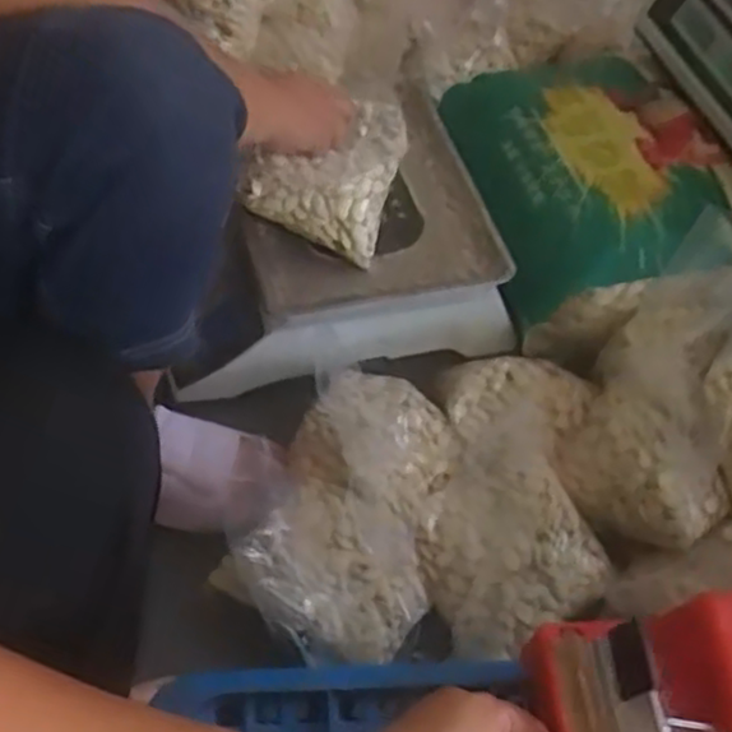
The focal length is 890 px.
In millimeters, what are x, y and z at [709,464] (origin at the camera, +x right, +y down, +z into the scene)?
(279, 83, 744)

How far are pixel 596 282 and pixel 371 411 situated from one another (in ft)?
0.868

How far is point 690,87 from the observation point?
0.971m

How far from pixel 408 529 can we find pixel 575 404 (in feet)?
0.691

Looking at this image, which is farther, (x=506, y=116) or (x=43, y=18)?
(x=506, y=116)

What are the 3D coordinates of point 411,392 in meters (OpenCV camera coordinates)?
(0.041, 0.026, 0.828)

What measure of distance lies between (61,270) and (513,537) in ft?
1.417

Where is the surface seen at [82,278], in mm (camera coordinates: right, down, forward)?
(-166, -50, 516)

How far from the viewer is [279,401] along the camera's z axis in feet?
2.791

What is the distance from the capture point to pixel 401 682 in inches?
16.38

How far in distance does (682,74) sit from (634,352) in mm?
349

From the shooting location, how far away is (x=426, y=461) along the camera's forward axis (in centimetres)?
80.5

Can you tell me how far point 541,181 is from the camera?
0.965 meters

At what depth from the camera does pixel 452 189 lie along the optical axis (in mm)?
930

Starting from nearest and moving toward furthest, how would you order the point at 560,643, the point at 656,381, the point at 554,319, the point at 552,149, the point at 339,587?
the point at 560,643
the point at 339,587
the point at 656,381
the point at 554,319
the point at 552,149

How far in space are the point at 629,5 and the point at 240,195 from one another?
64.9cm

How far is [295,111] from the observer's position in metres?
0.846

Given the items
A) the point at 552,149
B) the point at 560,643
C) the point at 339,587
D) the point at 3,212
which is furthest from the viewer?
the point at 552,149

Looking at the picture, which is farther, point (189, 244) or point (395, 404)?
point (395, 404)

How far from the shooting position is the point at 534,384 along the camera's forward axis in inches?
33.83

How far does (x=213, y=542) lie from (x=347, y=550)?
0.407 ft

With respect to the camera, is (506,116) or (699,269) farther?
(506,116)

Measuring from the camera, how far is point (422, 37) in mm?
1150
